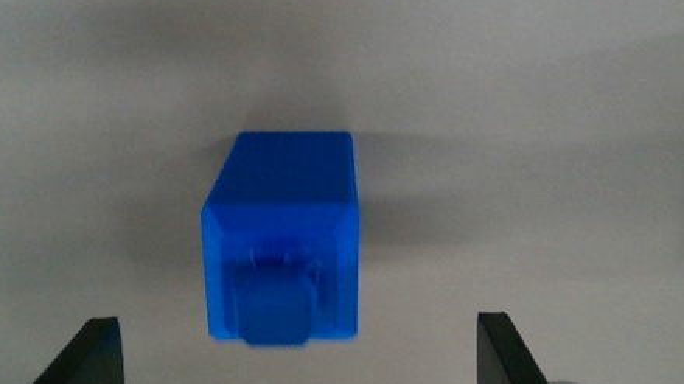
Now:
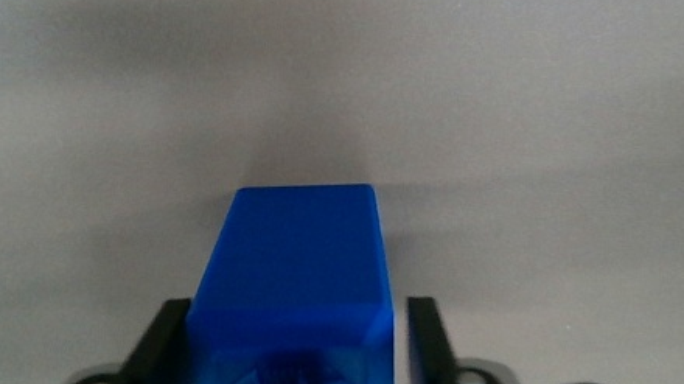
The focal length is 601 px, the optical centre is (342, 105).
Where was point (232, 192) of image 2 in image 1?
[234, 135]
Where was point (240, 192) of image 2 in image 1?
[241, 134]
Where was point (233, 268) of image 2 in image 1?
[236, 182]
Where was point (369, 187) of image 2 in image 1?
[347, 133]
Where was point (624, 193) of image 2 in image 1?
[560, 147]
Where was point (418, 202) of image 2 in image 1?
[389, 150]
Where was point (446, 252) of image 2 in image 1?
[412, 193]
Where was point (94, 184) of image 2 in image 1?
[118, 127]
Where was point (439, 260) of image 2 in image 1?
[405, 200]
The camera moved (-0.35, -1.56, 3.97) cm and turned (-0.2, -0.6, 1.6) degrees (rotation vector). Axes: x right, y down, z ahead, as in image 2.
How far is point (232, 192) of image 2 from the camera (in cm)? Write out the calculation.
Match in image 1: (234, 135)
Lens distortion: small
Without the rotation = (234, 135) rotated by (0.2, 0.6, -1.6) degrees = (241, 136)
Shift in y = 136 − 192 = -56 px
Pixels from centre = 136 − 105 = 31 px
Depth = (focal length × move down − pixels from centre × move ahead) ÷ shift = (601 × (-1.56) − 31 × 3.97) ÷ (-56) = (-937.56 − 123.07) ÷ (-56) = -1060.63 ÷ (-56) = 18.9 cm
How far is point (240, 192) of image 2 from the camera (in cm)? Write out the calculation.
Match in image 1: (241, 134)
Lens distortion: small
Without the rotation = (241, 134) rotated by (0.2, 0.6, -1.6) degrees = (248, 135)
Shift in y = 135 − 192 = -57 px
Pixels from centre = 135 − 105 = 30 px
Depth = (focal length × move down − pixels from centre × move ahead) ÷ shift = (601 × (-1.56) − 30 × 3.97) ÷ (-57) = (-937.56 − 119.1) ÷ (-57) = -1056.66 ÷ (-57) = 18.5 cm
